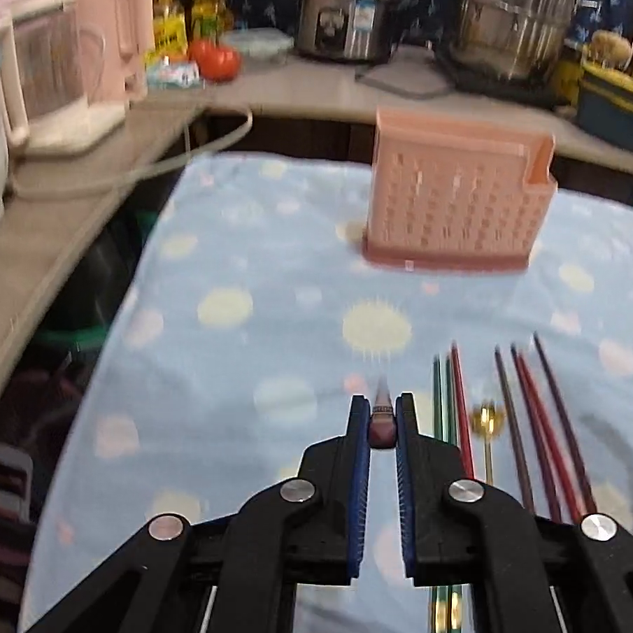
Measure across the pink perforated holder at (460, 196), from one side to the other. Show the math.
Real span ≈ 15.6 cm
Edge pixels: (453, 269), (470, 121)
Apparent span = √((470 - 453)² + (269 - 121)²) = 149 px
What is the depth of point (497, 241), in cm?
43.6
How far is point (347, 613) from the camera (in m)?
0.206
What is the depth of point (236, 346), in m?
0.346
